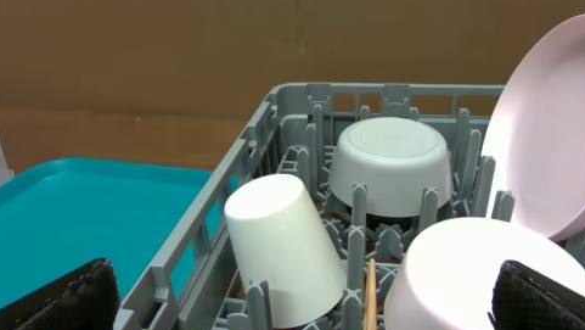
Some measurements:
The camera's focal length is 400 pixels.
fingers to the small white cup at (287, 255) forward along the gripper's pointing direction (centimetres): 12.2
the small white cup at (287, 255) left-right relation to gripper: left
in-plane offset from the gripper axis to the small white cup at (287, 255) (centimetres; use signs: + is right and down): -1.1, 10.0
